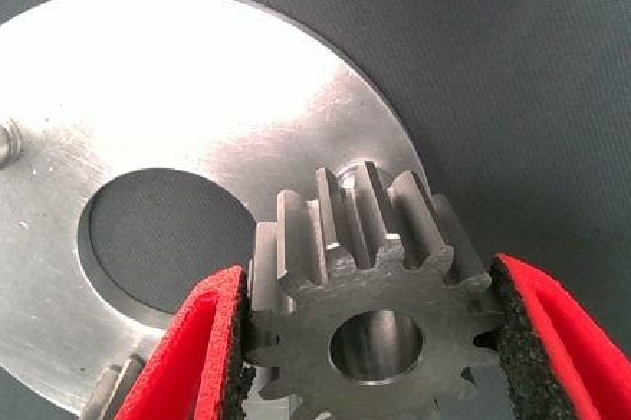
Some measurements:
Operator: Would you mind estimating how wide the gear at pixel x=362, y=252 is?
Robot: 4 cm
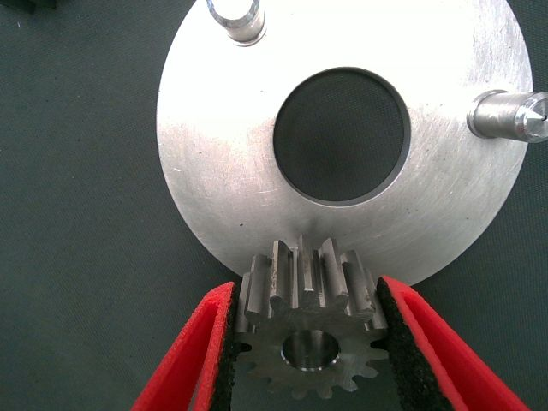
Operator: Would you mind estimating how wide the dark-grey planetary gear at pixel x=311, y=317 is?
Robot: 4 cm
